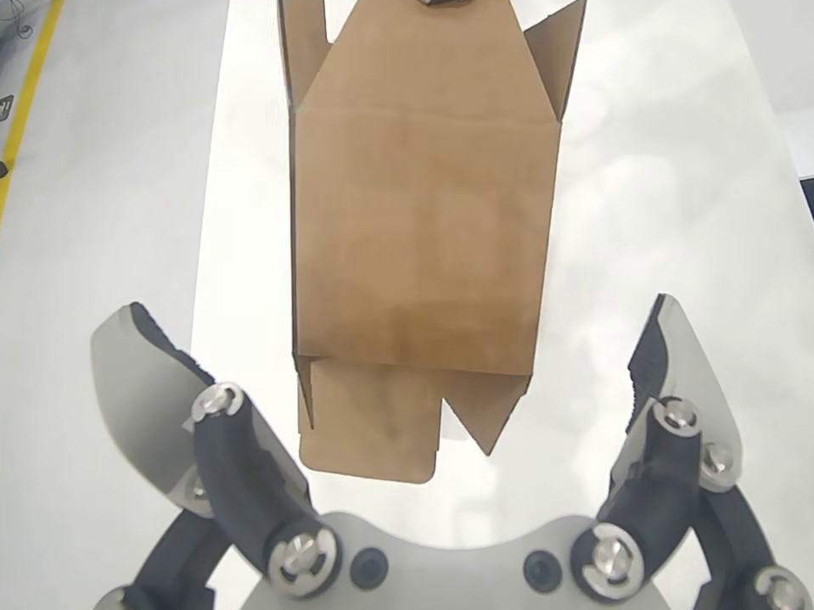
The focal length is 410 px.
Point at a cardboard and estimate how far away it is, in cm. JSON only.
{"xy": [427, 125], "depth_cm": 11.7}
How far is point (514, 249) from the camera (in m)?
0.122
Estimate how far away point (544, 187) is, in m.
0.119
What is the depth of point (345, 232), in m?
0.124
